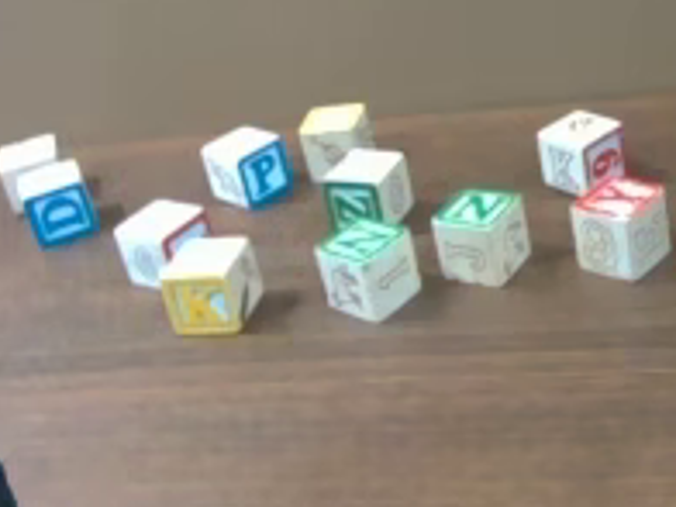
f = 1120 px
Judging by depth only, is the spot at x=412, y=474 nearer to the viewer than the spot at x=39, y=277?
A. Yes
B. No
A
From where this photo was taken, how far away is the spot at x=650, y=501?
A. 35.0 cm
B. 74.1 cm
C. 16.5 cm
D. 157.2 cm
A
How far into the scene is the spot at x=101, y=8, counting from the camera?
A. 67.9 cm
B. 124.3 cm
A
Estimate the camera's range to the spot at x=522, y=132.
A. 114.1 cm
B. 60.3 cm
B
Which lies at the greater depth: the spot at x=622, y=353 or the spot at x=232, y=339?
A. the spot at x=232, y=339
B. the spot at x=622, y=353
A
